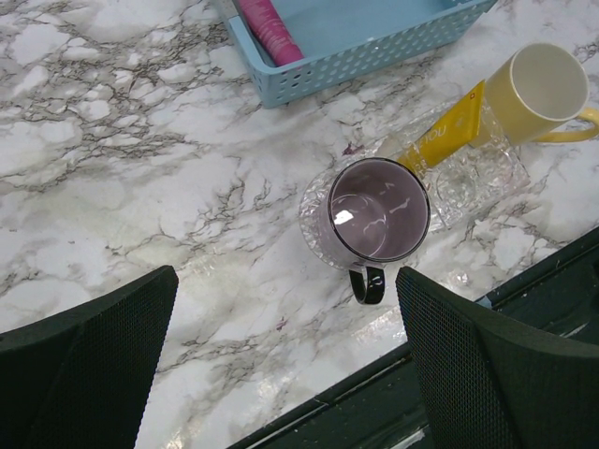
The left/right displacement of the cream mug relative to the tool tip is 25.4 centimeters to the right.
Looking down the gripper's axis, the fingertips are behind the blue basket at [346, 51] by 26.7 centimeters.
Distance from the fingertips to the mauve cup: 25.4 centimeters.
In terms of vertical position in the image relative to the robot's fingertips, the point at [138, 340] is further down.
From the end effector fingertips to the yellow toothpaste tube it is 20.8 centimeters.
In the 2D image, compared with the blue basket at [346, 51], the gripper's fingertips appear lower.
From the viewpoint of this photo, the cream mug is 38.1 centimeters away.
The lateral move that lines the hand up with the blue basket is 4.9 centimeters to the right.
